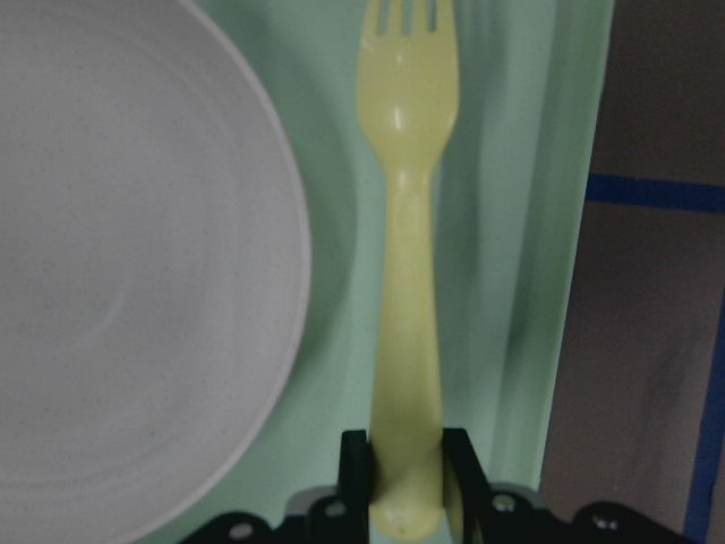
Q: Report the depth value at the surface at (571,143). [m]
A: It's about 0.185 m away.
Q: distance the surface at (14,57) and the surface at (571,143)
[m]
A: Around 0.192 m, point to point.
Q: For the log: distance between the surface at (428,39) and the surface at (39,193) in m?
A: 0.139 m
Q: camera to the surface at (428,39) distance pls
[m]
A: 0.149 m or so.
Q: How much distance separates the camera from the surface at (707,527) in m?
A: About 0.206 m.
